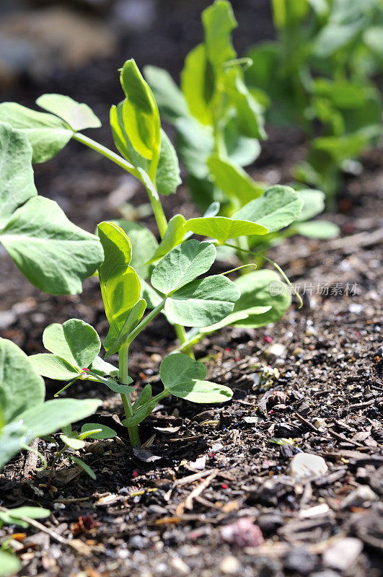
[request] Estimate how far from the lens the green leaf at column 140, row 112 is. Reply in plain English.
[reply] Seen from the camera, the green leaf at column 140, row 112 lies at a depth of 34.0 centimeters.
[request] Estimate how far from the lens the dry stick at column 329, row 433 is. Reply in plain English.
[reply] Seen from the camera, the dry stick at column 329, row 433 lies at a depth of 32.8 centimeters.
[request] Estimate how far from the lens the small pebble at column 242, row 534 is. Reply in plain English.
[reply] Seen from the camera, the small pebble at column 242, row 534 lies at a depth of 27.9 centimeters.
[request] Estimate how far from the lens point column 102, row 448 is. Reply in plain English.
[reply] Seen from the camera, point column 102, row 448 lies at a depth of 33.6 centimeters.
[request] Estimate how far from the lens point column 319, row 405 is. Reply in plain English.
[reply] Seen from the camera, point column 319, row 405 lies at a depth of 34.4 centimeters.
